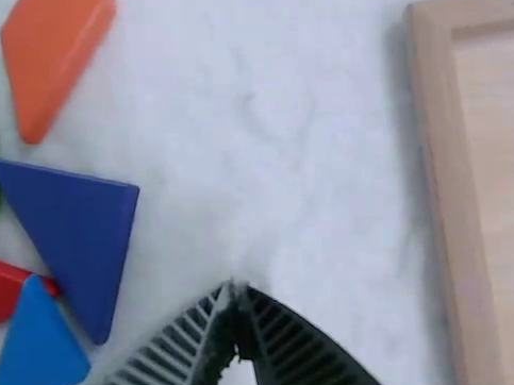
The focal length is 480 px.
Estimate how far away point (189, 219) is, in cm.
14.6
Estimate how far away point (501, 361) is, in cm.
13.3
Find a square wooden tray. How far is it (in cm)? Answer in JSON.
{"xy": [435, 180], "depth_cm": 13.7}
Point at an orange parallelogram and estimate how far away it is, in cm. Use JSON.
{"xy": [57, 38], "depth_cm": 14.3}
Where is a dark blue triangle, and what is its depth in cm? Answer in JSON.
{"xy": [72, 236], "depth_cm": 13.9}
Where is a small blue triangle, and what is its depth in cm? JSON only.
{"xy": [33, 352], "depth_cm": 14.0}
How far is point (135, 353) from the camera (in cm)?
9.6
